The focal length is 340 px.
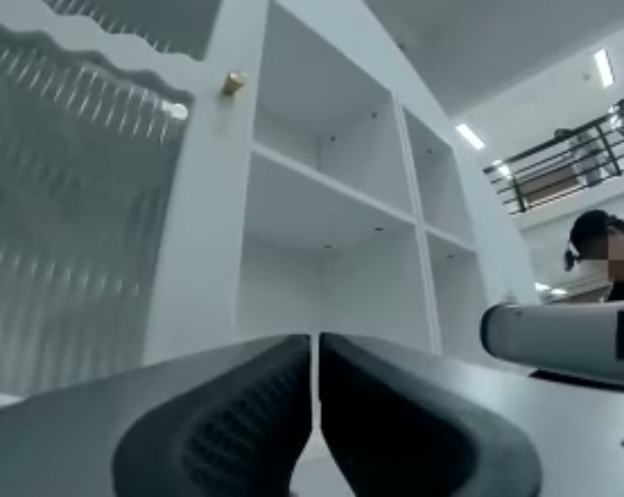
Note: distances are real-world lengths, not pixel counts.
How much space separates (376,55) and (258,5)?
51.67 inches

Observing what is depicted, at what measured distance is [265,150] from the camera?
0.394m

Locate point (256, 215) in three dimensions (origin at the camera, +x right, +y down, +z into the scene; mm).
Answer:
(-90, -52, 551)

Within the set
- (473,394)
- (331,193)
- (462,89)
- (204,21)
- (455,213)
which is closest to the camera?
(473,394)

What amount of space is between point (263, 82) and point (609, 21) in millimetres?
6027

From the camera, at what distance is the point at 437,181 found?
3.005ft

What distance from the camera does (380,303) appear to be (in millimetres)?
637

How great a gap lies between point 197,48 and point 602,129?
18.354 ft

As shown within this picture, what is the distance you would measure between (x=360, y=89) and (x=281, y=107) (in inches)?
7.52

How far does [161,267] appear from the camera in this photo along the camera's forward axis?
0.724 ft

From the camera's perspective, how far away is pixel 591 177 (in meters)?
3.876

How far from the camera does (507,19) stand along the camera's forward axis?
3.809 metres

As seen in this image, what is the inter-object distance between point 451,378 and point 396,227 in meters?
0.556

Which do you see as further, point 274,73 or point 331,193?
point 274,73

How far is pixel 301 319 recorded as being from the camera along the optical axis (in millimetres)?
677

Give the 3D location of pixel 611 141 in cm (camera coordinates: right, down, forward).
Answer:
(418.5, -127.3, 367.0)

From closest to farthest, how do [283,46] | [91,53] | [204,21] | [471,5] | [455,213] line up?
[91,53] → [204,21] → [283,46] → [455,213] → [471,5]

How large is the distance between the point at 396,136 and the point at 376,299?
339 millimetres

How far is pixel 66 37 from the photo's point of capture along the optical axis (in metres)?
0.212

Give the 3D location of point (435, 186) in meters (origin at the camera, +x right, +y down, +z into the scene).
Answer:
(0.348, -0.167, 0.917)

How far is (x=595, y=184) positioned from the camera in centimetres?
364.7

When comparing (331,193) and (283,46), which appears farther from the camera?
(283,46)

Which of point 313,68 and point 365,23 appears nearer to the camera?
point 313,68
